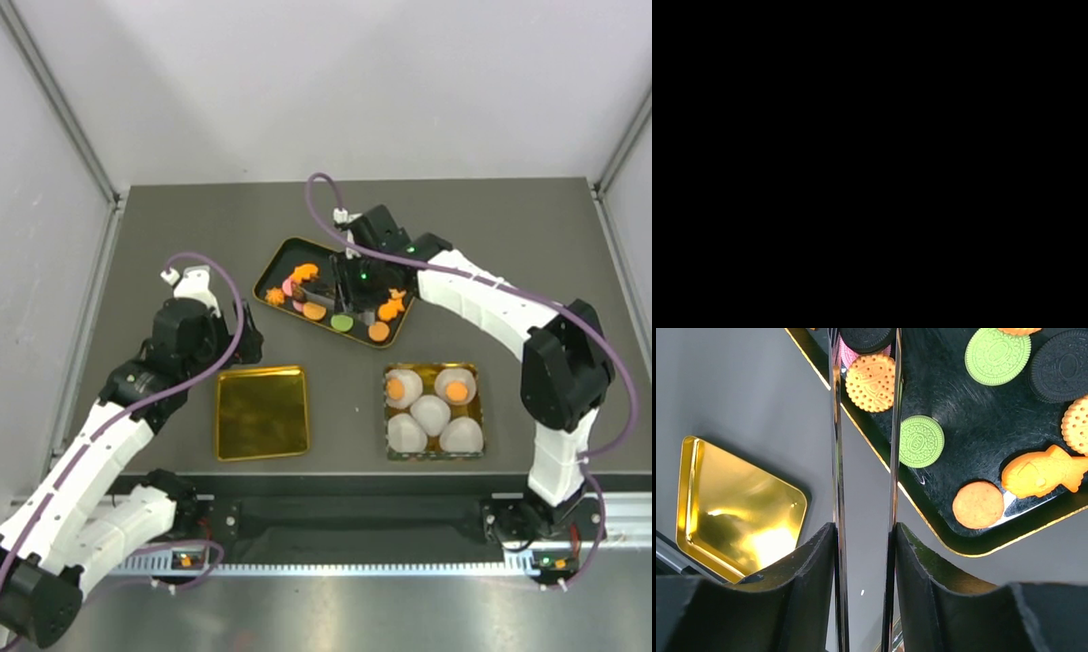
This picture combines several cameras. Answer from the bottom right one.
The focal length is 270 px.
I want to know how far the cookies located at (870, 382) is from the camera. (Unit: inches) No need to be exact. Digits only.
9
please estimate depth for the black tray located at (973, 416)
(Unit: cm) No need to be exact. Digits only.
22
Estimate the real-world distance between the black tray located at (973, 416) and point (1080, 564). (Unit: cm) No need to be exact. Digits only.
16
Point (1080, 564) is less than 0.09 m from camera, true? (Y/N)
N
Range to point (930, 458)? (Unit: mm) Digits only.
230
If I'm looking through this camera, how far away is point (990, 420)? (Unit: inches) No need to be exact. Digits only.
8
